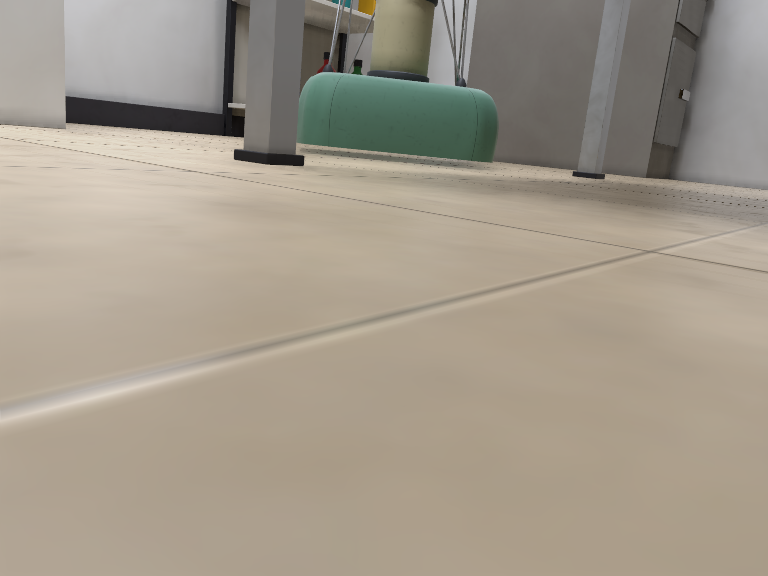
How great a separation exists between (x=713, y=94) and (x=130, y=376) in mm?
3235

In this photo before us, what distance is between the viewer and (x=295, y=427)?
10.1 cm

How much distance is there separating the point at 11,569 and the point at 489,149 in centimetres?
165.1

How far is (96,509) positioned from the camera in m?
0.075

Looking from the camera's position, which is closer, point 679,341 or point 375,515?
point 375,515

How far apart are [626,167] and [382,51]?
1514mm

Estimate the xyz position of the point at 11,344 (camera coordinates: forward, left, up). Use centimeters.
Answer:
(12.4, 7.3, -1.1)

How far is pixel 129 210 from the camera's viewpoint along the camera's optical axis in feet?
1.034

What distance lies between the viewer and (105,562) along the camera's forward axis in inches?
2.62

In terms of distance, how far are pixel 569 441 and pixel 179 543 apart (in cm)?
6.4

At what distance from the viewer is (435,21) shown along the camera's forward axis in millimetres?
3352

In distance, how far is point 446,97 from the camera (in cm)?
158.2

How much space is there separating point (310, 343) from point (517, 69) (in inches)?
123.52

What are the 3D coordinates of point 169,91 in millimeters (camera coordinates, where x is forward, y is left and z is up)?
(2543, 858, 786)

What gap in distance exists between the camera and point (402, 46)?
5.485ft

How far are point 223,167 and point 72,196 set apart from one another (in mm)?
368

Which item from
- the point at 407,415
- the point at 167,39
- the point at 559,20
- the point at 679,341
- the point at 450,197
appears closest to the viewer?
the point at 407,415

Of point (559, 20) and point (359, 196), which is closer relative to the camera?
point (359, 196)

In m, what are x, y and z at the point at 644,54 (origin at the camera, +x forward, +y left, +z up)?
(2.667, -1.093, 0.979)

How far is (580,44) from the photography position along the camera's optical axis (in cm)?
282.8

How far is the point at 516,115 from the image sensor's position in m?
3.056

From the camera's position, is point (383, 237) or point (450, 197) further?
point (450, 197)

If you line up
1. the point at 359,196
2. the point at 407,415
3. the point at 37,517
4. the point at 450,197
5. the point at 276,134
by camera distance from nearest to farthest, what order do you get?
the point at 37,517
the point at 407,415
the point at 359,196
the point at 450,197
the point at 276,134
